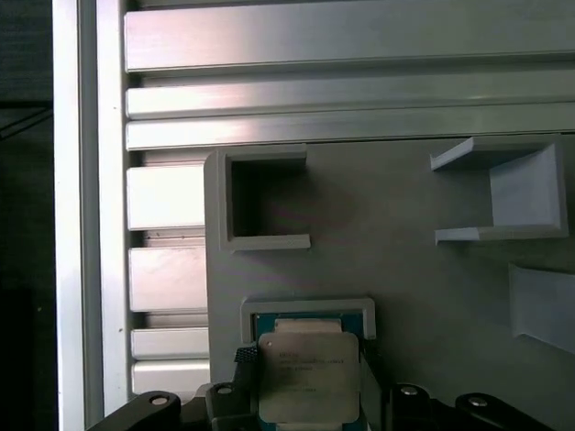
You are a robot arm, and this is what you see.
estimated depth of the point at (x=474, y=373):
6.5 inches
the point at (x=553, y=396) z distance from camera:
6.5 inches
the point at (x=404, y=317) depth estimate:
6.6 inches
